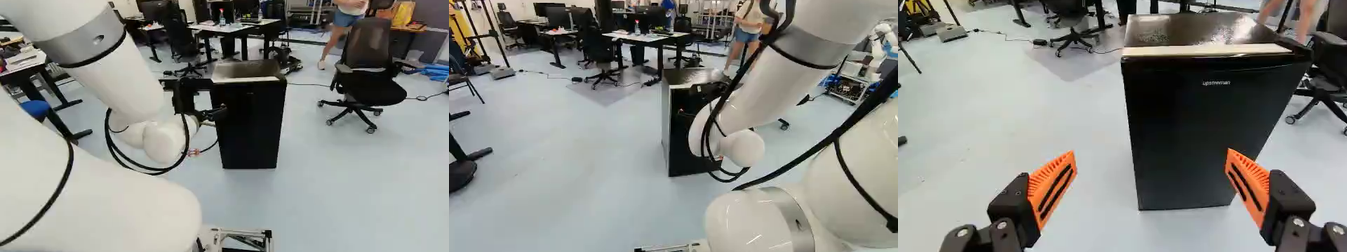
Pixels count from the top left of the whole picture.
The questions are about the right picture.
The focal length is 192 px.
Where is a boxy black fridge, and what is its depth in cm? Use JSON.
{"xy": [1201, 136], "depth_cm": 60.9}
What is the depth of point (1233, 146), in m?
0.650
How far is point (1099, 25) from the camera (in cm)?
287.0
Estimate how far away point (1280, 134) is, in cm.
131.3
